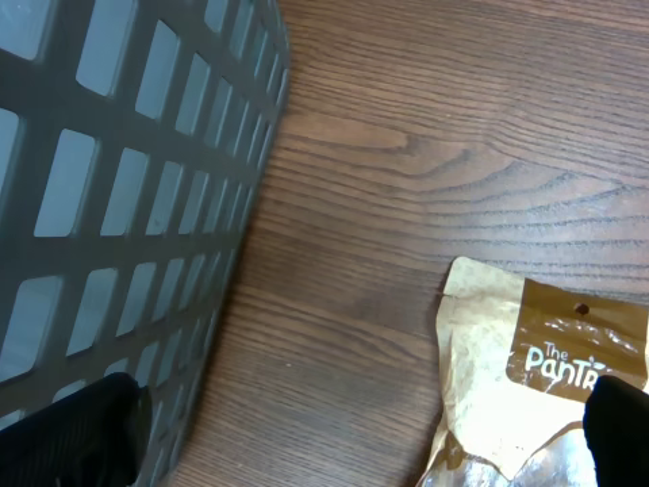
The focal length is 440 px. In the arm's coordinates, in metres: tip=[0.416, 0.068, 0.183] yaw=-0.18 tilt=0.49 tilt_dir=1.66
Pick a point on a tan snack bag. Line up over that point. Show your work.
Tan snack bag: pixel (533, 337)
Going straight down, the gripper lands at: (392, 303)
Gap right in the image ≈ 0.079 m
Gap up in the image ≈ -0.013 m
Image right, in the arm's axes = (cos(yaw), sin(yaw)) = (cos(-0.18), sin(-0.18)) = (0.984, -0.179)
Image up, in the arm's axes = (-sin(yaw), cos(yaw)) = (0.179, 0.984)
Move = gap right × image right + gap up × image up = 0.079 × (0.984, -0.179) + (-0.013) × (0.179, 0.984) = (0.075, -0.027) m
Goal = tip + move = (0.416, 0.068) + (0.075, -0.027) = (0.491, 0.041) m
Length of the move = √(0.075² + (-0.027)²) = 0.080 m
Lined up before moving (within 0.02 m)? 0.080 ≥ 0.02, so no
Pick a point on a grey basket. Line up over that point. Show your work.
Grey basket: pixel (103, 102)
Going straight down, the gripper lands at: (392, 303)
Gap right in the image ≈ -0.068 m
Gap up in the image ≈ 0.071 m
Image right, in the arm's axes = (cos(yaw), sin(yaw)) = (cos(-0.18), sin(-0.18)) = (0.984, -0.179)
Image up, in the arm's axes = (-sin(yaw), cos(yaw)) = (0.179, 0.984)
Move = gap right × image right + gap up × image up = -0.068 × (0.984, -0.179) + 0.071 × (0.179, 0.984) = (-0.054, 0.082) m
Goal = tip + move = (0.416, 0.068) + (-0.054, 0.082) = (0.362, 0.150) m
Length of the move = √((-0.054)² + 0.082²) = 0.098 m
Lined up before moving (within 0.02 m)? 0.098 ≥ 0.02, so no
